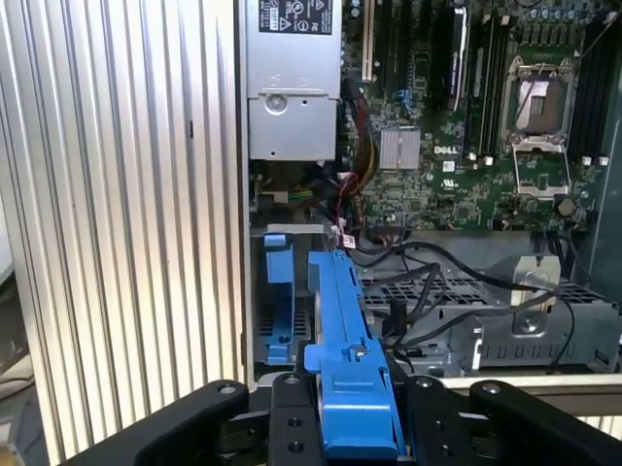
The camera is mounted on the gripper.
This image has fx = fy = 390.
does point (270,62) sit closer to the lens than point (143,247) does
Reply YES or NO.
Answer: YES
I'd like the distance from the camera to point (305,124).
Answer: 29 cm
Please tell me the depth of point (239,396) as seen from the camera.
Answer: 10 cm
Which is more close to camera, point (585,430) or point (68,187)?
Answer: point (585,430)
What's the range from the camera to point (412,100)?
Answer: 43 cm
